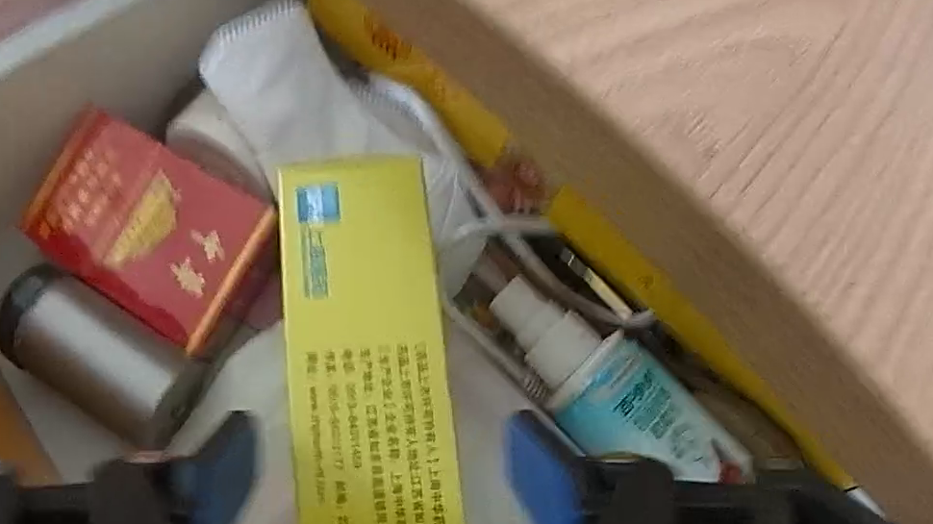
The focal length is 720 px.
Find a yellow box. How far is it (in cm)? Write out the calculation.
Location: (360, 372)
Edge pixels: (287, 397), (448, 383)
Apparent size = √((448 − 287)² + (397 − 383)²) = 162 px
True size ≈ 3.5 cm
Depth = focal length × true size ÷ apparent size = 720 × 3.5 ÷ 162 = 15.6 cm
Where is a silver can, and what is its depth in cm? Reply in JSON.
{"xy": [91, 354], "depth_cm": 21.2}
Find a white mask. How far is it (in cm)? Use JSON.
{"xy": [302, 84], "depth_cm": 23.5}
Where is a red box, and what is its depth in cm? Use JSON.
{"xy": [148, 229], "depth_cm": 23.7}
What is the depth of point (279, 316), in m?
0.242
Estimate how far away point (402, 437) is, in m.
0.148
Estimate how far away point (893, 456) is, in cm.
11.1
